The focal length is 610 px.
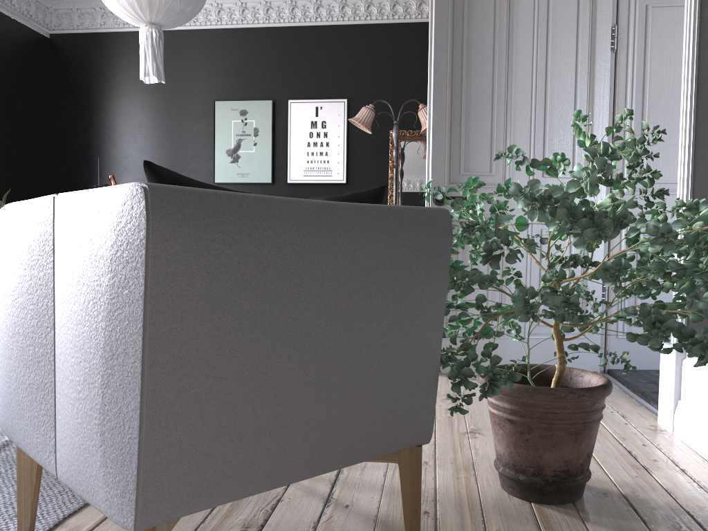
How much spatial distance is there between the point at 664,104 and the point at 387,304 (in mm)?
3096

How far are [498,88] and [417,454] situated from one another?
2613 mm

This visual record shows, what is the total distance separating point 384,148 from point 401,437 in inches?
264

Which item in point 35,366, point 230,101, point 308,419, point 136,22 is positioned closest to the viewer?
point 308,419

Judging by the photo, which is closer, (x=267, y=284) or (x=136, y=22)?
(x=267, y=284)

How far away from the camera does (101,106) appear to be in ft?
26.9

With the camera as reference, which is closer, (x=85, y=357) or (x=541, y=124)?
(x=85, y=357)

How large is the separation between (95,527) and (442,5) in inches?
119

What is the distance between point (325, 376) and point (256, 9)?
302 inches

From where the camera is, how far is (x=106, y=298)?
3.16 ft

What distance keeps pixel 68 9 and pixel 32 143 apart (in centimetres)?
187

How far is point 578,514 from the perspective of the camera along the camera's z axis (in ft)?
5.42

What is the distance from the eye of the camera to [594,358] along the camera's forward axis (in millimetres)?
3591

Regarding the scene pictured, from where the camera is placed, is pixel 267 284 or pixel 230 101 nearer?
pixel 267 284

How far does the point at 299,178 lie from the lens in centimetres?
785

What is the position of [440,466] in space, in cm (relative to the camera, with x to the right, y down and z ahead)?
(28, 62, 201)

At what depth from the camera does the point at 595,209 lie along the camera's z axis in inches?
53.7

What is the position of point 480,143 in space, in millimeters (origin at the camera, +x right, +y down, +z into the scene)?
(711, -757, 3454)

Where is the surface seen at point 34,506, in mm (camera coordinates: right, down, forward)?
(-768, 550, 1475)

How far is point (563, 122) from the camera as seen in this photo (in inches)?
138

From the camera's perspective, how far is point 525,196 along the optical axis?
3.96ft

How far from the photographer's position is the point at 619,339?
361 centimetres

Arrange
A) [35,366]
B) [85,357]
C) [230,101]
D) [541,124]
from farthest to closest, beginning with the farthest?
[230,101]
[541,124]
[35,366]
[85,357]
